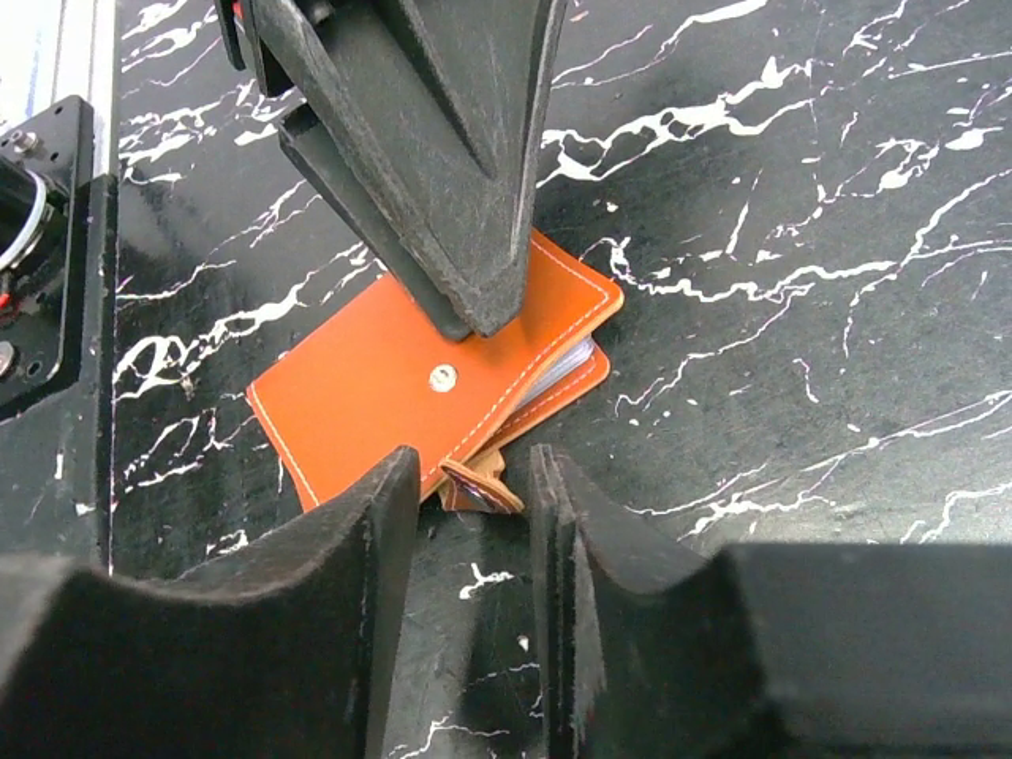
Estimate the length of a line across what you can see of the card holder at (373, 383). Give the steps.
True span ≈ 10.5 cm
Edges: (285, 464), (587, 268)
Apparent span = √((587 − 285)² + (464 − 268)²) = 360 px
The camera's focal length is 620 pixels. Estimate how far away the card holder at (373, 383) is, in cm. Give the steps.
Distance = focal length × true span ÷ apparent span = 620 × 10.5 ÷ 360 = 18.1 cm
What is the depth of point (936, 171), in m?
0.17
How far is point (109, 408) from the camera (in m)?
0.25
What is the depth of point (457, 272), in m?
0.14
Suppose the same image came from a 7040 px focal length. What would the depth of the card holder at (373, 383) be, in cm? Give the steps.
Distance = focal length × true span ÷ apparent span = 7040 × 10.5 ÷ 360 = 205.3 cm
